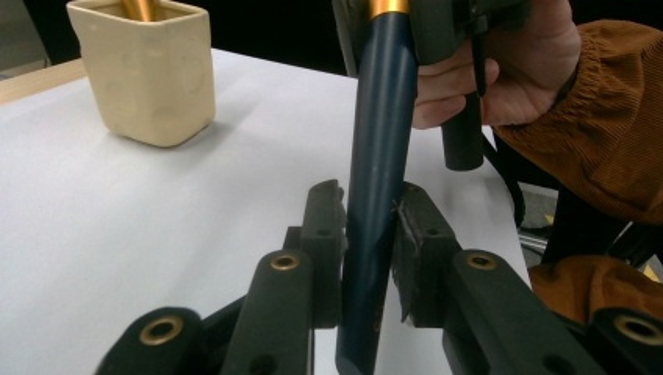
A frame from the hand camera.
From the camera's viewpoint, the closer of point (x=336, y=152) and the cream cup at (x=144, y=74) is the cream cup at (x=144, y=74).
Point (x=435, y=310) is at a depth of 7.6 cm.
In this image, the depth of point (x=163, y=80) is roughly 26.9 cm.
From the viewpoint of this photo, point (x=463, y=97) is 19.3 cm away.
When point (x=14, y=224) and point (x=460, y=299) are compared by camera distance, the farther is point (x=14, y=224).
